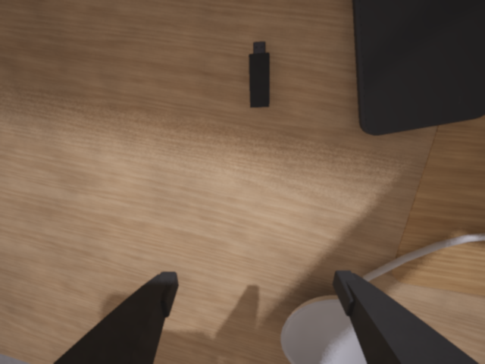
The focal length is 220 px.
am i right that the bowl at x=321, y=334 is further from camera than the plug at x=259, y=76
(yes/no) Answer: Yes
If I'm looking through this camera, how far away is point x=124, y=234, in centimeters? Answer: 21.6 centimeters
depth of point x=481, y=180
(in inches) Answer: 6.0 inches
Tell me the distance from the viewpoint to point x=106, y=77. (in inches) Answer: 6.8 inches
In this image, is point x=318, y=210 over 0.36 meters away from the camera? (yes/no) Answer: No
